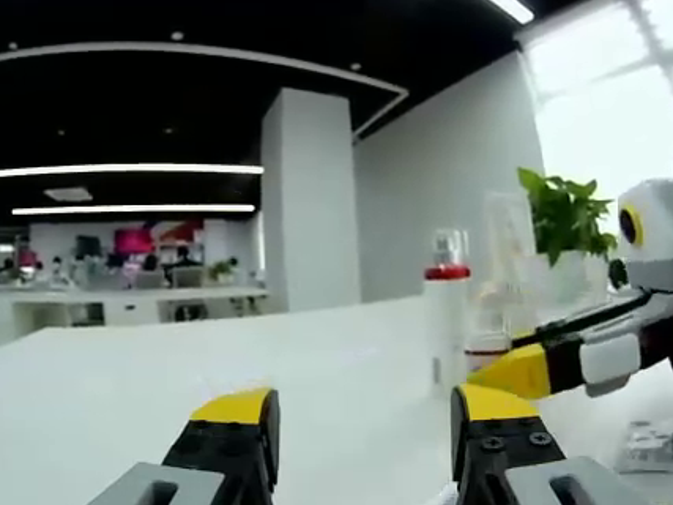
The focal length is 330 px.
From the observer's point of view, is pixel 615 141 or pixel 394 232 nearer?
pixel 615 141

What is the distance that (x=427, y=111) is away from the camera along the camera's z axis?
291.1cm

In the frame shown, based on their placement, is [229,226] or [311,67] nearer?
[311,67]

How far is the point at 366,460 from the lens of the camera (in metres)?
0.194

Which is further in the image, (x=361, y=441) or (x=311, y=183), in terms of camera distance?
(x=311, y=183)

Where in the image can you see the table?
[71, 407]

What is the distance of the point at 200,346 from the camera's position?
55.7 cm

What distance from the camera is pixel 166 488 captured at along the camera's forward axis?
54mm

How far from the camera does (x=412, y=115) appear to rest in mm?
3096

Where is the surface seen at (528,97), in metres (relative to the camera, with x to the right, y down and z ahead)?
(1.410, -1.137, 1.971)

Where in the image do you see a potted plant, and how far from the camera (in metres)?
(561, 210), 0.724 metres

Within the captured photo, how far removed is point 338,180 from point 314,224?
492 mm

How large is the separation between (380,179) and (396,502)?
140.03 inches

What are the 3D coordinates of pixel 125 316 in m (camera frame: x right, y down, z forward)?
(-1.421, 0.441, 1.893)

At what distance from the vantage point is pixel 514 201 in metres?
0.243

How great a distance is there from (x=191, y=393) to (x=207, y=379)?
54mm

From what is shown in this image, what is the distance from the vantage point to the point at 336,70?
2.602 metres

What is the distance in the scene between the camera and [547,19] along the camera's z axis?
5.503ft

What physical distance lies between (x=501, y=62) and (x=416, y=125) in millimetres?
1102
